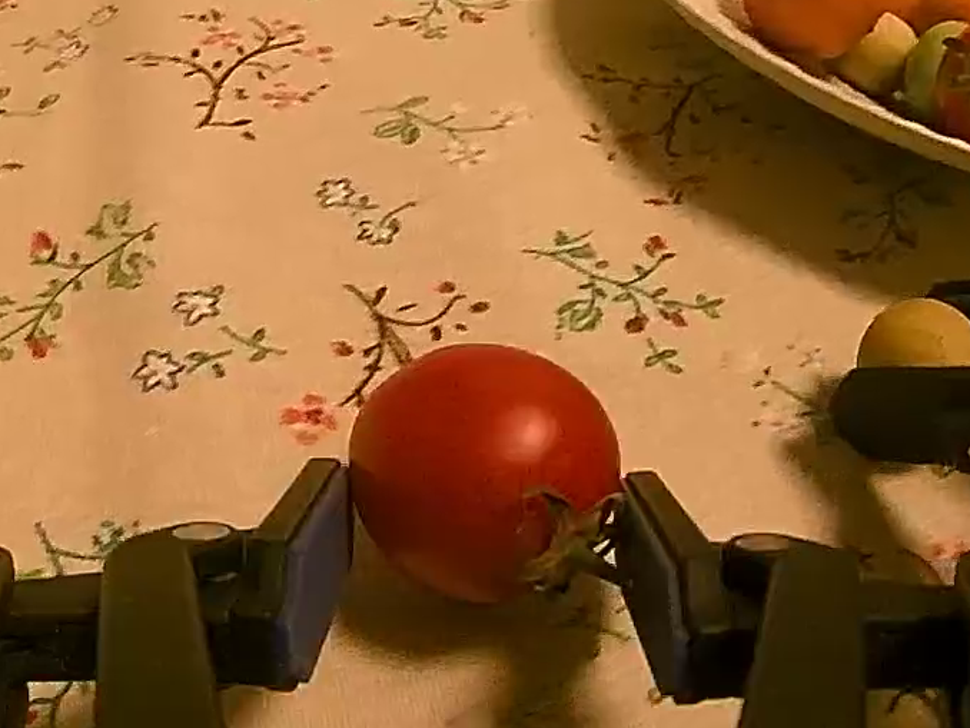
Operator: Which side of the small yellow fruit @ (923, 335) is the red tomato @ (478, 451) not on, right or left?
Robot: Right
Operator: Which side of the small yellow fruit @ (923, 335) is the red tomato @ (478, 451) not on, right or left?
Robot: Right
